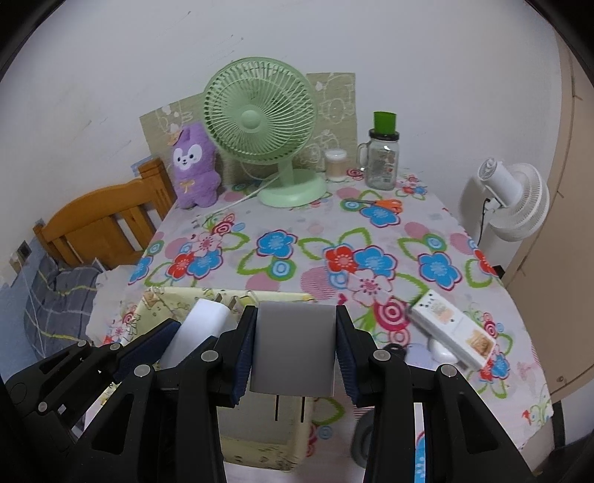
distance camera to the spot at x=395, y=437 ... 4.0 centimetres
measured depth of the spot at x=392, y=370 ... 6.7 centimetres
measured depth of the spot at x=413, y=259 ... 34.5 centimetres
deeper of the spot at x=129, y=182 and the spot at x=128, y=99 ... the spot at x=129, y=182
